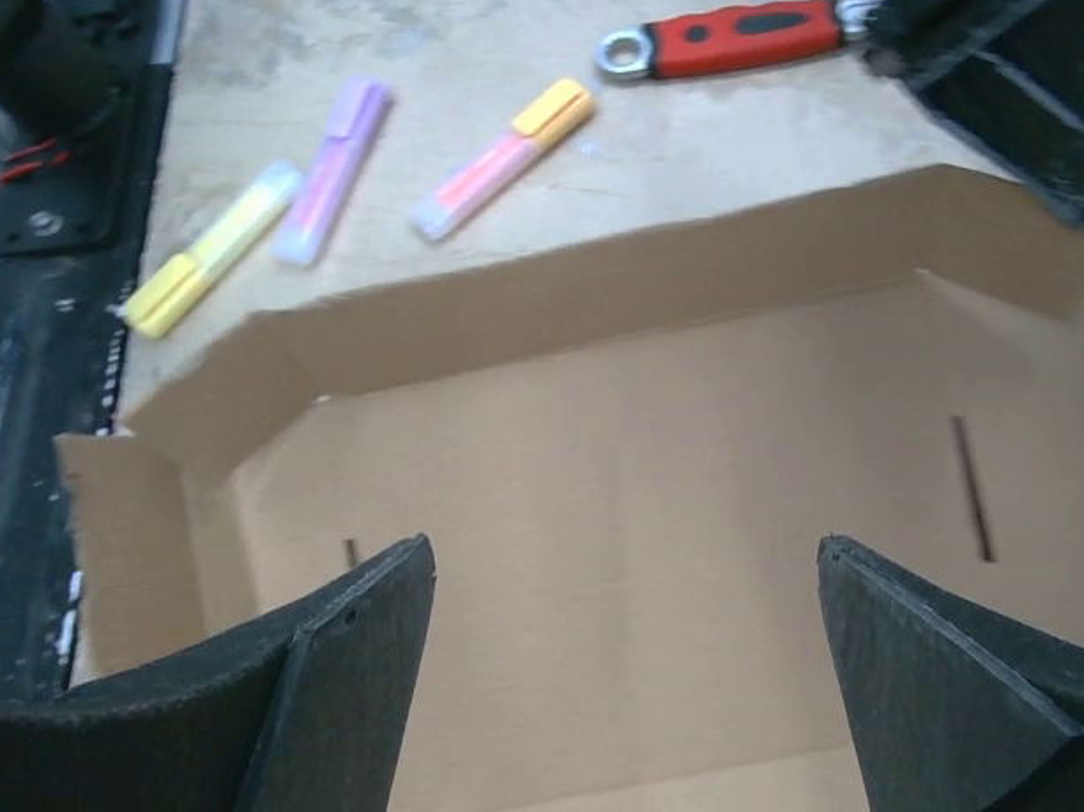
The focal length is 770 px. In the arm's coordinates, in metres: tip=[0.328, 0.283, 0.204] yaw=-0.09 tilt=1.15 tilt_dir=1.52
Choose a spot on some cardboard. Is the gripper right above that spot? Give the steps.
Cardboard: at (957, 383)
Spot straight below the gripper: (671, 607)
Gap right in the picture ~ 0.131 m
Gap up in the picture ~ 0.096 m
Picture right, in the arm's axes = (cos(yaw), sin(yaw)) = (cos(-0.09), sin(-0.09)) = (0.996, -0.090)
Picture up, in the arm's axes = (-sin(yaw), cos(yaw)) = (0.090, 0.996)
Move = gap right * picture right + gap up * picture up = 0.131 * (0.996, -0.090) + 0.096 * (0.090, 0.996) = (0.139, 0.084) m
Target = tip + move = (0.328, 0.283) + (0.139, 0.084) = (0.467, 0.367) m
Distance to move = sqrt(0.139**2 + 0.084**2) = 0.162 m
Lined up (within 0.02 m)? 0.162 >= 0.02, so no
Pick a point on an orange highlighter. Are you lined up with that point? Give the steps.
Orange highlighter: at (563, 108)
Spot straight below the gripper: (671, 607)
Gap right in the picture ~ -0.055 m
Gap up in the picture ~ 0.259 m
Picture right, in the arm's axes = (cos(yaw), sin(yaw)) = (cos(-0.09), sin(-0.09)) = (0.996, -0.090)
Picture up, in the arm's axes = (-sin(yaw), cos(yaw)) = (0.090, 0.996)
Move = gap right * picture right + gap up * picture up = -0.055 * (0.996, -0.090) + 0.259 * (0.090, 0.996) = (-0.031, 0.263) m
Target = tip + move = (0.328, 0.283) + (-0.031, 0.263) = (0.297, 0.546) m
Distance to move = sqrt((-0.031)**2 + 0.263**2) = 0.265 m
Lined up (within 0.02 m)? 0.265 >= 0.02, so no
